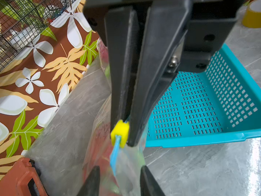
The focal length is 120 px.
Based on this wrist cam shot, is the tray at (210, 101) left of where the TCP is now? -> nope
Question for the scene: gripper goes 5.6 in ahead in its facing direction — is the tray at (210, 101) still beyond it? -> yep
